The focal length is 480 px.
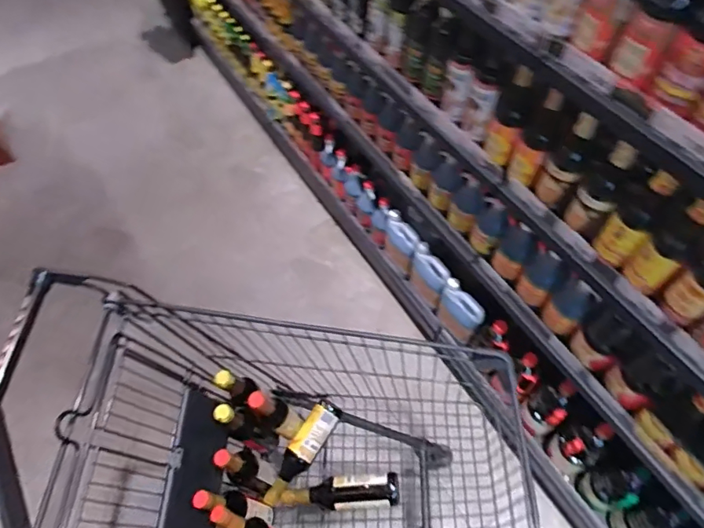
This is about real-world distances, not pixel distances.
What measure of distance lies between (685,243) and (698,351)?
0.595ft

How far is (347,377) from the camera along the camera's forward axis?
109.7cm

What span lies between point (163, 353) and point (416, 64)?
0.83 m

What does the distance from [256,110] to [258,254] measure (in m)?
0.67

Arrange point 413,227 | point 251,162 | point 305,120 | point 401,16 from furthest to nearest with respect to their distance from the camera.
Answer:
point 251,162 > point 305,120 > point 413,227 > point 401,16

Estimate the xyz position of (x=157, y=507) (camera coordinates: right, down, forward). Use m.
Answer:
(-0.328, 0.411, 0.807)

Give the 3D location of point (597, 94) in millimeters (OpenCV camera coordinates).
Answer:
(363, -250, 707)

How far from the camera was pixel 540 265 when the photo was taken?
1080 millimetres

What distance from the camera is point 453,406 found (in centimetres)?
108.9

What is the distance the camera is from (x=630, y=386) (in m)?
0.98

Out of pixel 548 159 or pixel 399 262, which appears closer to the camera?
pixel 548 159

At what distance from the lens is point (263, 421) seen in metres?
0.99

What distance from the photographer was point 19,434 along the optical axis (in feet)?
4.86

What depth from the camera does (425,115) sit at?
1.13m

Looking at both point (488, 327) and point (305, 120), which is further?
point (305, 120)

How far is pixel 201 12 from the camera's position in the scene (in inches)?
89.64

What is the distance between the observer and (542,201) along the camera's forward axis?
3.059ft

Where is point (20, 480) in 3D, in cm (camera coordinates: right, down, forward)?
(-102.7, 67.0, 148.2)

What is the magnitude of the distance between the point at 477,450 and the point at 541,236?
0.48m

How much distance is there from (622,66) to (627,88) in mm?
31

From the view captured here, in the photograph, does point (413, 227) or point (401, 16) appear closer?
point (401, 16)

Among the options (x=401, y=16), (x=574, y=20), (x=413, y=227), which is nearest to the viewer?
(x=574, y=20)

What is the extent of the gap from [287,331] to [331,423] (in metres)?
0.30
